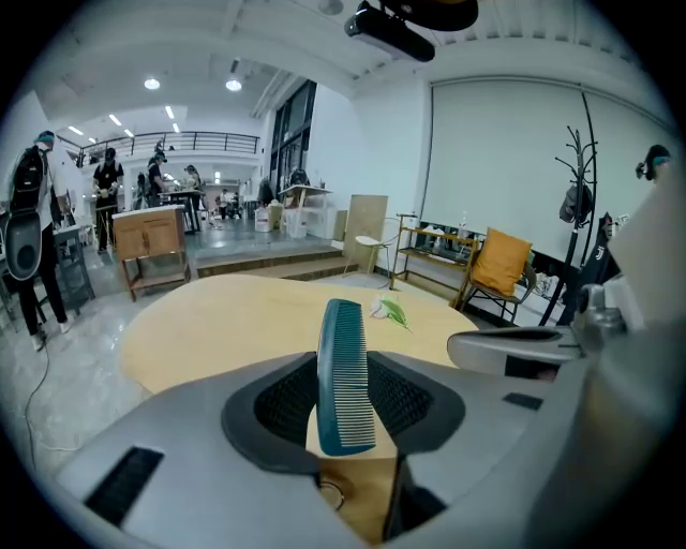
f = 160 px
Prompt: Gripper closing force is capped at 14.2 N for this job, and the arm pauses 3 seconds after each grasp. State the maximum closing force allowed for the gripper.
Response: The gripper's closing force is capped at 14.2 N.

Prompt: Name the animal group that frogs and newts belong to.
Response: Amphibians

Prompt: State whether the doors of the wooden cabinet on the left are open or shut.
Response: Shut

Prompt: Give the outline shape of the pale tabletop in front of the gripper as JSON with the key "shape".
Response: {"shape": "rounded"}

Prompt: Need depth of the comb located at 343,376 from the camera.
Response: 10 centimetres.

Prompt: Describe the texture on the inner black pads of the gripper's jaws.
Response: A fine grid of small bumps

